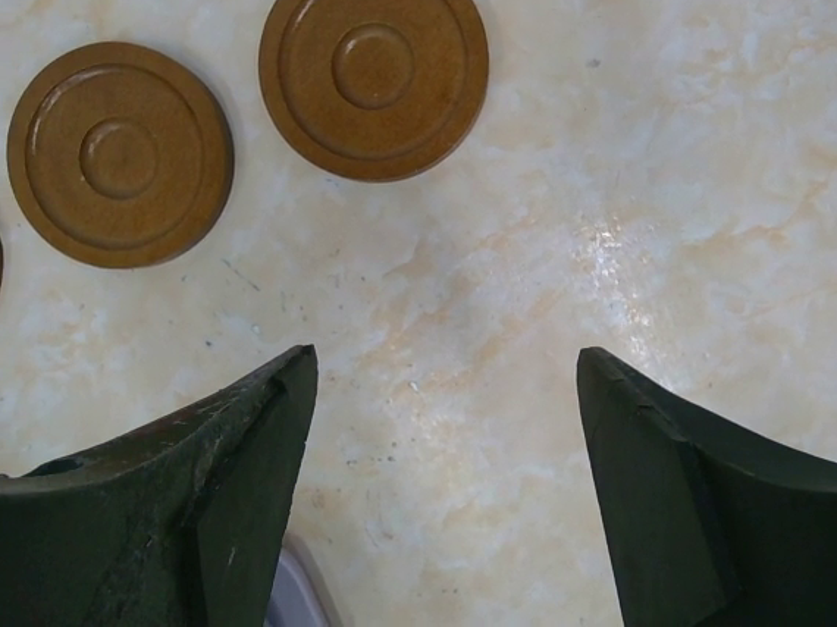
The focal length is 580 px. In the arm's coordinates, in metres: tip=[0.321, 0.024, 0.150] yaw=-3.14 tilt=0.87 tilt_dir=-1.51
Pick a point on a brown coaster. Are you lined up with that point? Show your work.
Brown coaster: pixel (375, 47)
Going straight down, the gripper lands at: (469, 320)
Offset right in the picture ≈ -0.045 m
Offset up in the picture ≈ 0.129 m
Picture right, in the arm's axes = (cos(yaw), sin(yaw)) = (cos(-3.14), sin(-3.14)) = (-1.000, -0.002)
Picture up, in the arm's axes = (-sin(yaw), cos(yaw)) = (0.002, -1.000)
Move = offset right * picture right + offset up * picture up = -0.045 * (-1.000, -0.002) + 0.129 * (0.002, -1.000) = (0.045, -0.129) m
Goal = tip + move = (0.321, 0.024) + (0.045, -0.129) = (0.366, -0.105) m
Length of the move = sqrt(0.045^2 + (-0.129)^2) = 0.137 m
Lined up (within 0.02 m)? 0.137 >= 0.02, so no
